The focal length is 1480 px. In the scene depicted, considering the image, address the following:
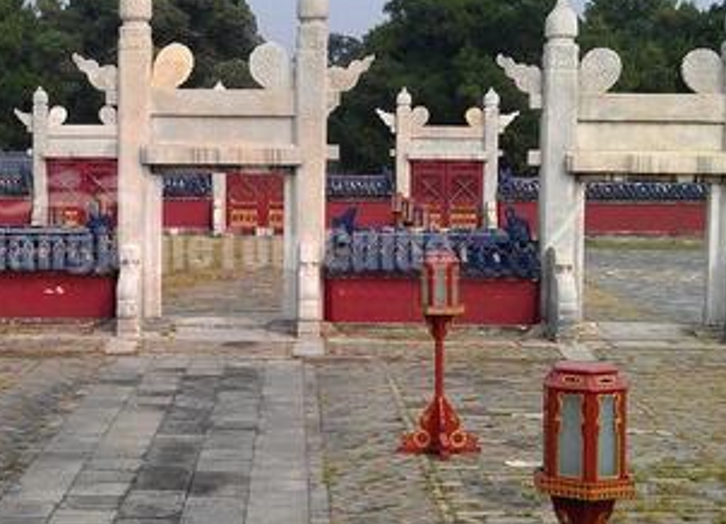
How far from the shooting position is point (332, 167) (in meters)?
43.1

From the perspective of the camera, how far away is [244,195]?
30.9 meters

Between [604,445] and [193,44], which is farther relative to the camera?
[193,44]

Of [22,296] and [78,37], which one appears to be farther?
[78,37]

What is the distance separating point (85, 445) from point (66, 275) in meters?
5.98

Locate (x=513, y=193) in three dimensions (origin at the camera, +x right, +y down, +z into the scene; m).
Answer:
(3.16, -1.46, 31.76)

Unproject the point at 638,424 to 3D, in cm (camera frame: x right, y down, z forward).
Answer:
(209, 124, 1162)

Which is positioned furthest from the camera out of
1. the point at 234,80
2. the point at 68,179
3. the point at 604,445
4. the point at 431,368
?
the point at 234,80

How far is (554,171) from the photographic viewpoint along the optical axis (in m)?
16.2

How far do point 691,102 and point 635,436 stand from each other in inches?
245

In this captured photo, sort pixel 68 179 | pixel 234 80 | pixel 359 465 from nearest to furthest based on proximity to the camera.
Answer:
pixel 359 465, pixel 68 179, pixel 234 80

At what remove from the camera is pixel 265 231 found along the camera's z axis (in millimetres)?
29761

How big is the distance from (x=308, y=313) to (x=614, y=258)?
512 inches

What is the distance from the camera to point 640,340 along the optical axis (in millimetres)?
16134

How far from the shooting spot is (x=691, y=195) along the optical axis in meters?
33.5

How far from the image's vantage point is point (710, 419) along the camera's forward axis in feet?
39.0

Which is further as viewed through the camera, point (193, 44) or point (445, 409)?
point (193, 44)

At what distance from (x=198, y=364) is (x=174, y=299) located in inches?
211

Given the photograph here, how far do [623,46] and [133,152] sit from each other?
25.7m

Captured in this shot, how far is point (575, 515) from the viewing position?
16.9 feet

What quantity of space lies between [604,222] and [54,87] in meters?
16.2

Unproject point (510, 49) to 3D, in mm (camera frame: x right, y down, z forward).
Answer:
(3936, -5703, 40043)

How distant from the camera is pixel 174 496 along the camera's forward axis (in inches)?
356
